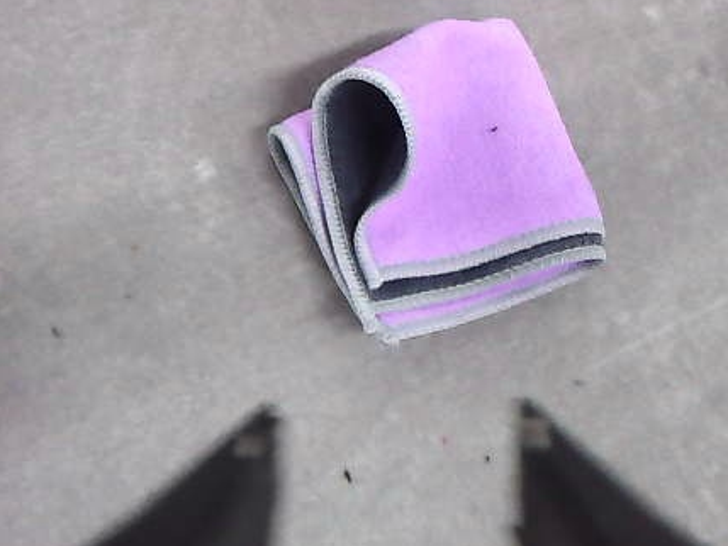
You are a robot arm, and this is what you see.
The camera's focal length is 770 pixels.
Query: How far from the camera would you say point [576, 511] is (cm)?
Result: Roughly 9cm from the viewpoint.
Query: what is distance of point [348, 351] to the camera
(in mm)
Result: Roughly 324mm from the viewpoint.
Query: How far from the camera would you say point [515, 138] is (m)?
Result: 0.33m from the camera.
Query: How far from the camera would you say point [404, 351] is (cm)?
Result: Roughly 33cm.
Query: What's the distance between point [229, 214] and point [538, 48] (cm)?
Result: Somewhere around 18cm.
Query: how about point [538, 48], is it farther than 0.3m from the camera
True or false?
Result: true
